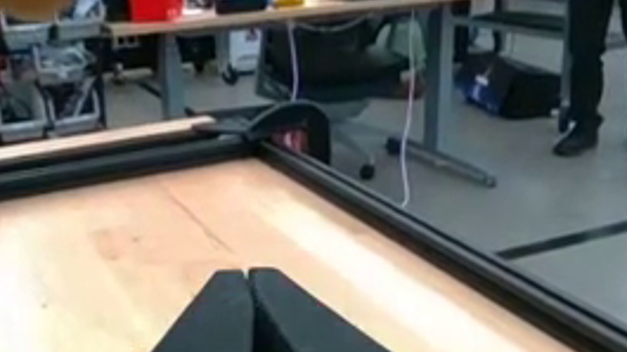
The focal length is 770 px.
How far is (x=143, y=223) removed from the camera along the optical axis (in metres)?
0.64

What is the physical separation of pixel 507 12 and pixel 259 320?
4.14m

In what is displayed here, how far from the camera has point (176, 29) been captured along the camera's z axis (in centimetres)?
229.2

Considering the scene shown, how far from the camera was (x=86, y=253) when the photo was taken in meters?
0.58

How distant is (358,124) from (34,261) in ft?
10.62

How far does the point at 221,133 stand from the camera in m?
0.81

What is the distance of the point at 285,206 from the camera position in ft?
2.20

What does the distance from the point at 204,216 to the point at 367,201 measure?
137mm

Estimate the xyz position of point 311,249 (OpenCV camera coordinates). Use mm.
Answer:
(-4, 55, 589)

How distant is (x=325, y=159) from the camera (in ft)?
2.75

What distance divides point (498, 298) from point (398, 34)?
305.7cm

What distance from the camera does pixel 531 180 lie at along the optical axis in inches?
125.04

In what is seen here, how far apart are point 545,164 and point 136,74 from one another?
6.218 ft

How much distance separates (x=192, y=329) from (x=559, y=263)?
2.51 m

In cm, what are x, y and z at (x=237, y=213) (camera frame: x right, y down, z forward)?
(-6.7, 3.2, 65.3)

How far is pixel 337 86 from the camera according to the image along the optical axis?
3124mm

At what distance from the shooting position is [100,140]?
2.628 ft

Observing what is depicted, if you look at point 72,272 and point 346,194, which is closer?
point 72,272

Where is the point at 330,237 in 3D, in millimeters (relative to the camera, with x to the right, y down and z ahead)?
(10, 48, 613)
